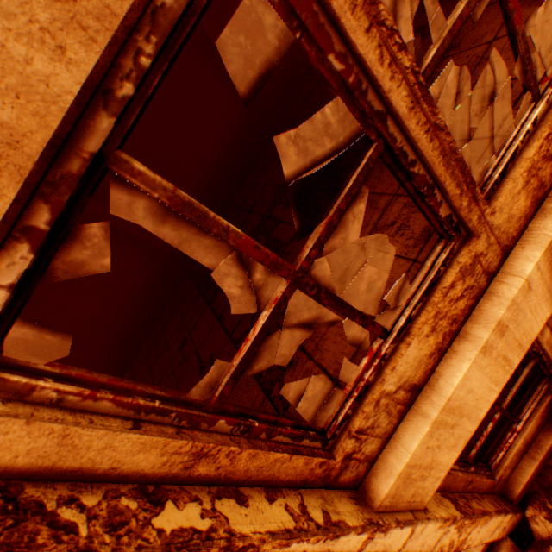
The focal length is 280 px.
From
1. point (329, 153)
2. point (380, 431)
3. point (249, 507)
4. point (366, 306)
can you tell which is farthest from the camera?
point (329, 153)

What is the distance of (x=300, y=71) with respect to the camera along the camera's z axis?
21.4 feet

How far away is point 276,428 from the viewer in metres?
1.24

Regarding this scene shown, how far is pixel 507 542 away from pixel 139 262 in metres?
8.67

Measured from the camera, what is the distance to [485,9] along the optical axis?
9.22 feet

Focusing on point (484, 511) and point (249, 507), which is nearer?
point (249, 507)

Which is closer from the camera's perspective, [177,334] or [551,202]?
[551,202]

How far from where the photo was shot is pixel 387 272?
2.24 m

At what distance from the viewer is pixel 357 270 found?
8.17 ft

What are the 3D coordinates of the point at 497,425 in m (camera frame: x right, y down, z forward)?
(2.88, 1.95, 3.59)

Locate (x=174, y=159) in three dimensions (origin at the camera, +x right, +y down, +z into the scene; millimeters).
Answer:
(-2698, -3111, 7348)

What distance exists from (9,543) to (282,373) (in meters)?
2.10

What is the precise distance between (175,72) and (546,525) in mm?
10215

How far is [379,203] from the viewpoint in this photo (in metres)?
2.67

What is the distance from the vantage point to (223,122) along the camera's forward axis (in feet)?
25.0

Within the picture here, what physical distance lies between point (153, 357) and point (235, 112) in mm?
6666

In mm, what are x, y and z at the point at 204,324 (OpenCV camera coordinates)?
(-1090, 746, 4227)

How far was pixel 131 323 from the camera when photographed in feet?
24.4

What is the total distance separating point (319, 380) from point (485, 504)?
7.35 feet

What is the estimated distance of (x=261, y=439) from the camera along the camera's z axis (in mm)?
1199

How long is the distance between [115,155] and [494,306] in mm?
1903

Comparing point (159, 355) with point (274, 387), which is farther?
point (159, 355)

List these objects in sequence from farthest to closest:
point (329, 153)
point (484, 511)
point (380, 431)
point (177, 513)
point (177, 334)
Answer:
point (177, 334)
point (329, 153)
point (484, 511)
point (380, 431)
point (177, 513)
